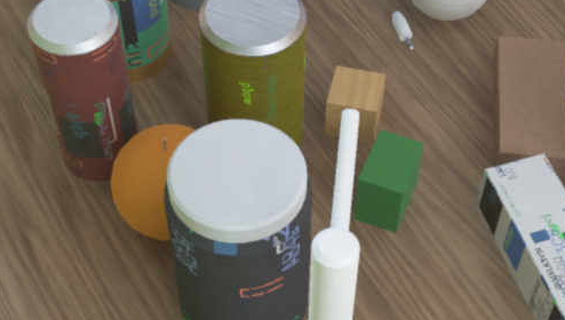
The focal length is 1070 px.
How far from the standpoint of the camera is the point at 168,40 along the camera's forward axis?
789 millimetres

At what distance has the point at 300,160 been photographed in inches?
22.40

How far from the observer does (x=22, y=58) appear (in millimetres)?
801

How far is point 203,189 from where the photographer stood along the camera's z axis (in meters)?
0.558

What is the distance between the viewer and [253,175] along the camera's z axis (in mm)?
563

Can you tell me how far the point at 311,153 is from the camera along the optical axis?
748 mm

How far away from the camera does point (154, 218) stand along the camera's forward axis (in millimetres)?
660

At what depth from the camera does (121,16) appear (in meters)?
0.734

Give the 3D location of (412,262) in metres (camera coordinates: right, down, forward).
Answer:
(0.085, 0.067, 0.694)

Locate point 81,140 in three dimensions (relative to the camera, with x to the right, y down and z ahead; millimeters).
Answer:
(-128, -13, 691)

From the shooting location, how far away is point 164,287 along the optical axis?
68.2cm
